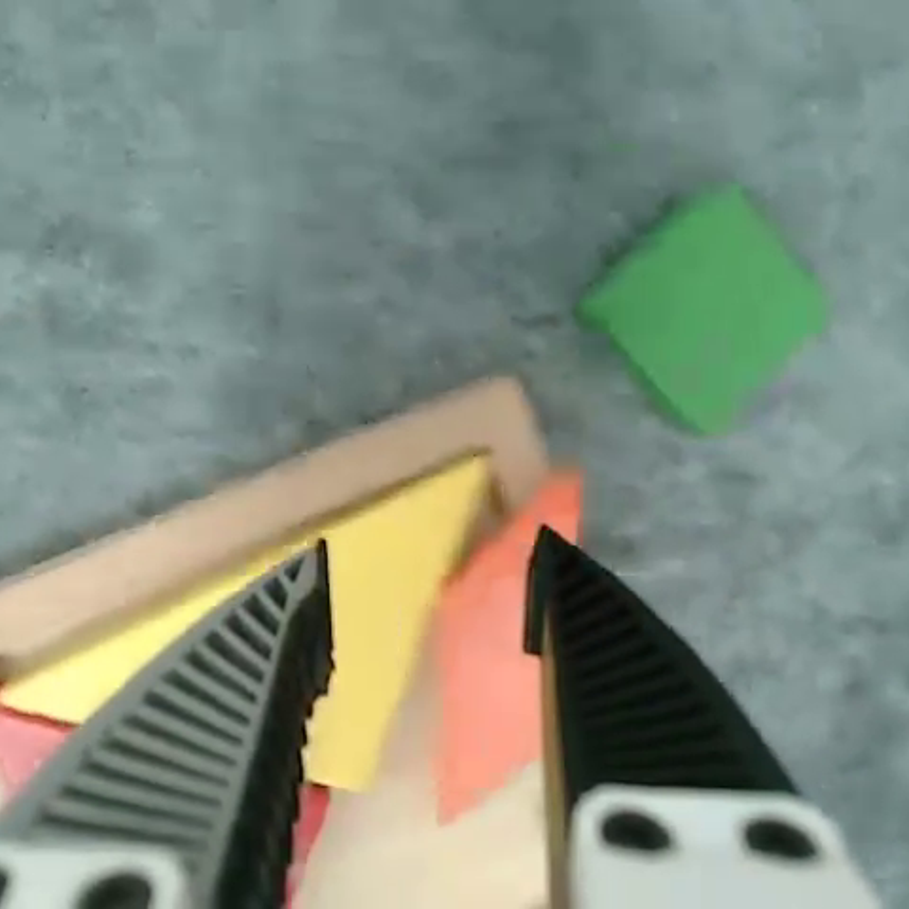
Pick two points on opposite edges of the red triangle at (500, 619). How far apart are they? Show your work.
True size ~ 5.5 cm
Edges: (468, 810), (519, 511)
Size in pixels = sqrt((519 - 468)**2 + (810 - 511)**2) = 303 px
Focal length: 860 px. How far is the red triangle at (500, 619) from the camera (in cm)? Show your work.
Distance = focal length * true size / size in pixels = 860 * 5.5 / 303 = 15.6 cm
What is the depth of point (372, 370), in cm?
15.3
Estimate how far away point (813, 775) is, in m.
0.18
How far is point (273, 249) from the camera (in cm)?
14.8
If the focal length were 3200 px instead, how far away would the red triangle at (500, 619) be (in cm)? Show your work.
Distance = focal length * true size / size in pixels = 3200 * 5.5 / 303 = 58.1 cm
